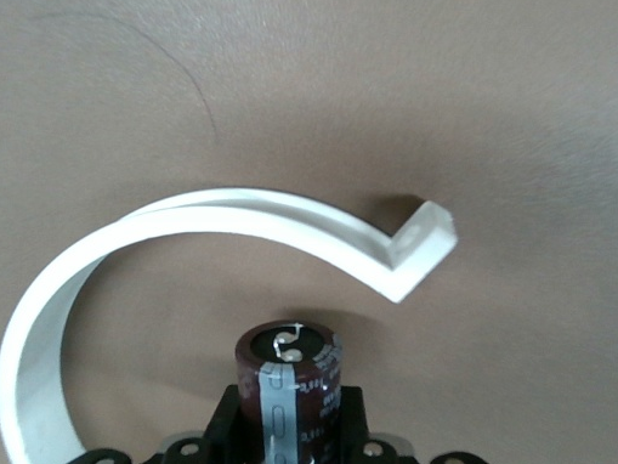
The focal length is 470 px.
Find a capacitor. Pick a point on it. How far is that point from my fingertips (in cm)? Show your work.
Where the fingertips would meet: at (292, 429), depth ≈ 16.4 cm
Capacitor: at (287, 358), depth ≈ 13.1 cm
Forward = object depth - fingertip depth = 13.1 - 16.4 = -3.3 cm
Right of the fingertips ≈ 0.1 cm
Down from the fingertips ≈ -3.3 cm
Total distance = sqrt(forward^2 + right^2 + down^2) = sqrt((-3.3)^2 + 0.1^2 + (-3.3)^2) = 4.7 cm
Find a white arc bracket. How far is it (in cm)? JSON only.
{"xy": [41, 440], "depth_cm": 16.8}
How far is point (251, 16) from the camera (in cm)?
13.4
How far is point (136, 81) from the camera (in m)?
0.141
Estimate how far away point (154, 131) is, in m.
0.146
